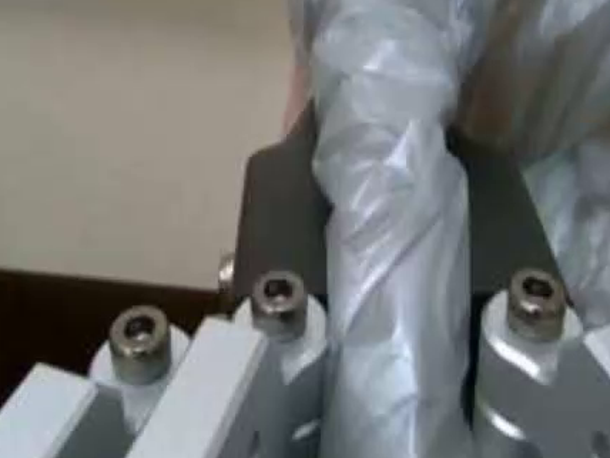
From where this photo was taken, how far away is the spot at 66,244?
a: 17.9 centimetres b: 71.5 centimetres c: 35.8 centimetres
c: 35.8 centimetres

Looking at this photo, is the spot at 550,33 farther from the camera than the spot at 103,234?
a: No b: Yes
a: No

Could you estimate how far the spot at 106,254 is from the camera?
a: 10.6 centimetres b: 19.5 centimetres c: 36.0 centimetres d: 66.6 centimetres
c: 36.0 centimetres

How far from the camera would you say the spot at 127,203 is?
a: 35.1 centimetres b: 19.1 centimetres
a: 35.1 centimetres

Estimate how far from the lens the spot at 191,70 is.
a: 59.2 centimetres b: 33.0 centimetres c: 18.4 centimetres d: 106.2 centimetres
b: 33.0 centimetres

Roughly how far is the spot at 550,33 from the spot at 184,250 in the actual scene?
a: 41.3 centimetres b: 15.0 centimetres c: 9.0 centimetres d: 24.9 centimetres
d: 24.9 centimetres

